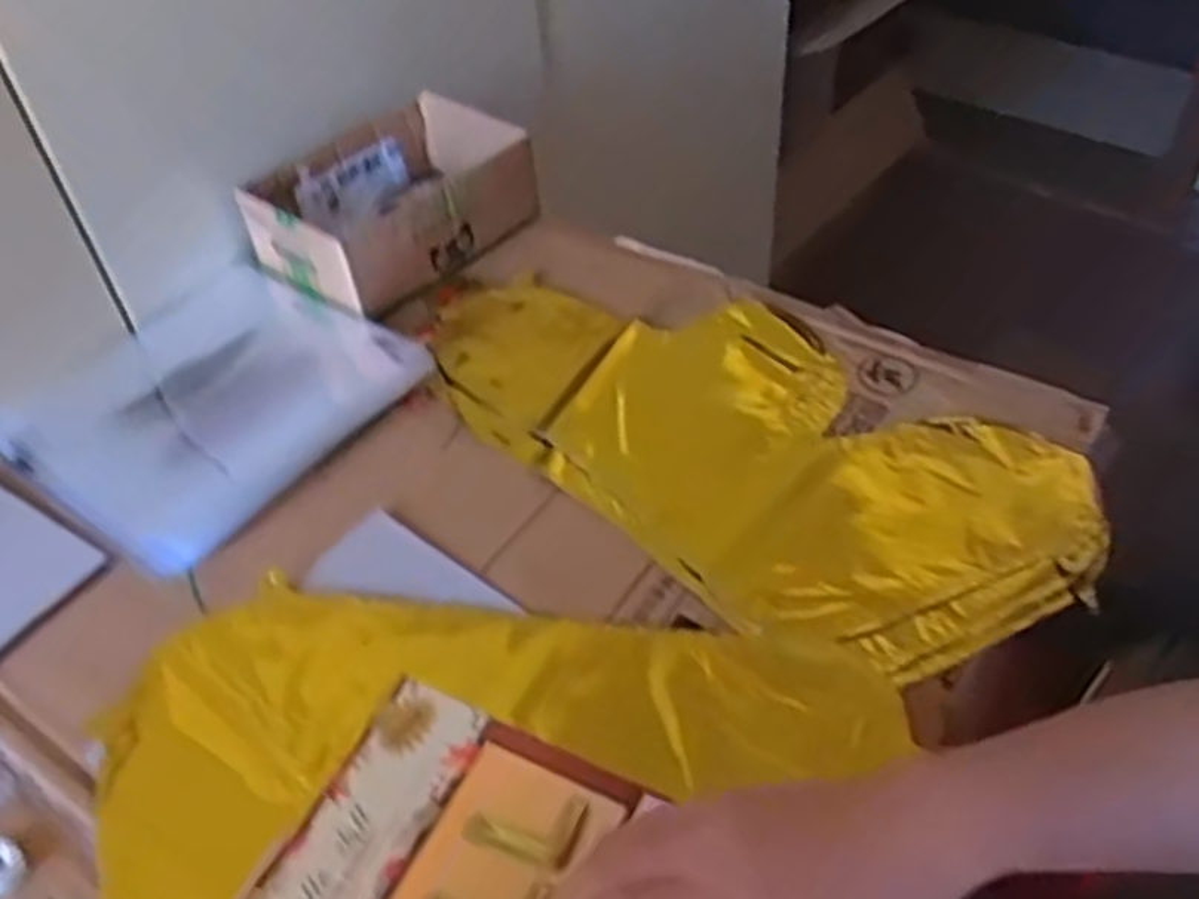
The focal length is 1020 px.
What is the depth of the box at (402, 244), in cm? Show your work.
Edges: (263, 268), (526, 130)
Actual span ≈ 22.5 cm
Apparent span = √((526 − 263)² + (268 − 130)²) = 297 px
Distance from the camera = focal length × actual span ÷ apparent span = 1020 × 22.5 ÷ 297 = 77.3 cm
